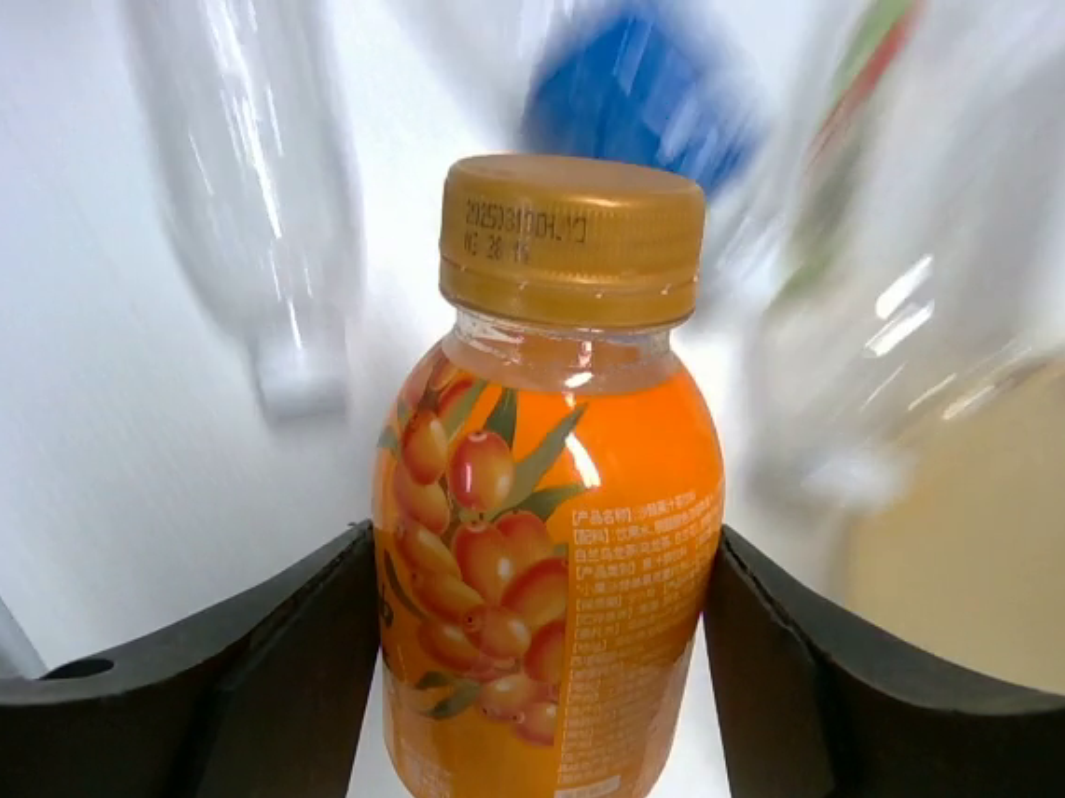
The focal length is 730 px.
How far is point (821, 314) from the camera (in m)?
0.318
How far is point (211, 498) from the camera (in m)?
0.274
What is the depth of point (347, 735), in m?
0.122
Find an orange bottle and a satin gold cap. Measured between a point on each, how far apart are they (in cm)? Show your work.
Orange bottle: pixel (549, 560), depth ~ 10.0 cm
Satin gold cap: pixel (573, 233), depth ~ 9.0 cm
Gap in the image plane ~ 4.2 cm
Depth gap = 10.0 - 9.0 = 1.0 cm
Total distance = sqrt(gap in the image plane**2 + depth gap**2) = sqrt(4.2**2 + 1.0**2) = 4.3 cm
